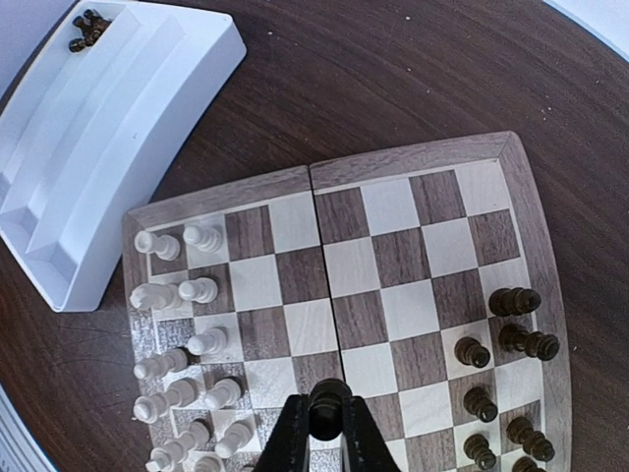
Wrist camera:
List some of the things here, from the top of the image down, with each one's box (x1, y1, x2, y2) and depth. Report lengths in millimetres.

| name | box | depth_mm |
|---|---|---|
| white plastic tray | [0, 1, 246, 312] | 234 |
| wooden chessboard | [124, 133, 571, 472] | 182 |
| white chess piece | [183, 225, 223, 253] | 192 |
| white chess piece | [135, 230, 181, 261] | 193 |
| white chess piece | [178, 277, 218, 304] | 184 |
| white chess piece | [130, 283, 183, 310] | 167 |
| white chess piece | [186, 327, 228, 356] | 181 |
| white chess piece | [134, 348, 188, 381] | 162 |
| white chess piece | [134, 379, 199, 424] | 178 |
| white chess piece | [203, 379, 243, 411] | 175 |
| white chess piece | [145, 421, 210, 472] | 137 |
| white chess piece | [215, 422, 254, 459] | 171 |

